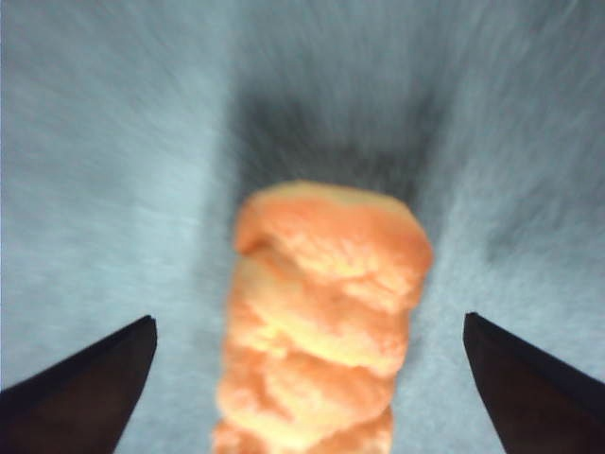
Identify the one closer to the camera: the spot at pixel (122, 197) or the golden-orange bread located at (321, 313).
golden-orange bread located at (321, 313)

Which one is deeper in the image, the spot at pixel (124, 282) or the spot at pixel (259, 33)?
spot at pixel (124, 282)

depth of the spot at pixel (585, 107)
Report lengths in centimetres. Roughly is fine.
13

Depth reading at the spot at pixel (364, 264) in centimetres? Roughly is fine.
12

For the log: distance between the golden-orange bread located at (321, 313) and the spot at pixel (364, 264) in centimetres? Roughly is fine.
2

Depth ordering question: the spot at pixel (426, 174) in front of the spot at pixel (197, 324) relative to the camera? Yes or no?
Yes

